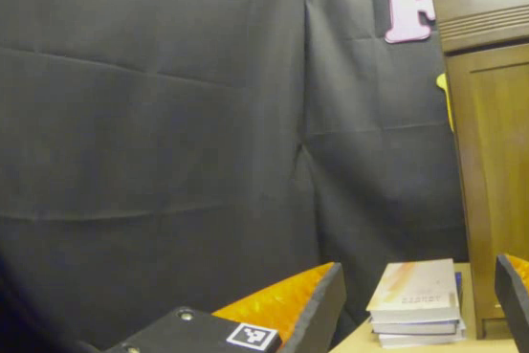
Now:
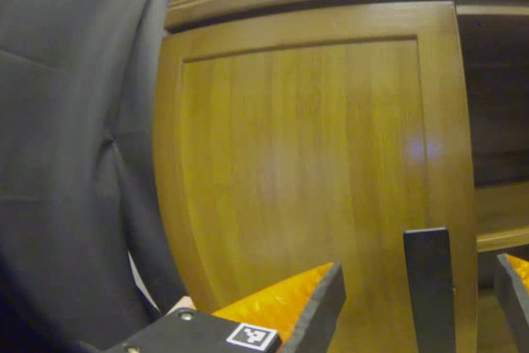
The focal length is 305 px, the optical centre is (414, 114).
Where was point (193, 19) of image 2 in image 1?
[467, 46]
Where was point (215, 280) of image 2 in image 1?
[494, 205]
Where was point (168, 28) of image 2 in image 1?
[446, 52]
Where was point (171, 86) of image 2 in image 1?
[463, 87]
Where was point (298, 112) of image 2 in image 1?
out of view
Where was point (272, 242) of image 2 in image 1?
out of view
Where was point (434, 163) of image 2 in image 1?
out of view
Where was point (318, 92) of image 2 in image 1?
out of view
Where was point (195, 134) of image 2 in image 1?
[488, 114]
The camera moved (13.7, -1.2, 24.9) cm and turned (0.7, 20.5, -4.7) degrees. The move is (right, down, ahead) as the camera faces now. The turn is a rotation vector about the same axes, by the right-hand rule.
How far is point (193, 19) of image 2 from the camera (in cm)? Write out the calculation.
In image 1: (467, 46)
Lens distortion: too large to triangulate
Estimated depth ≈ 22.6 cm
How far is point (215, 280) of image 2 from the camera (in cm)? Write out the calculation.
In image 1: (494, 205)
Lens distortion: too large to triangulate
Estimated depth ≈ 20.5 cm
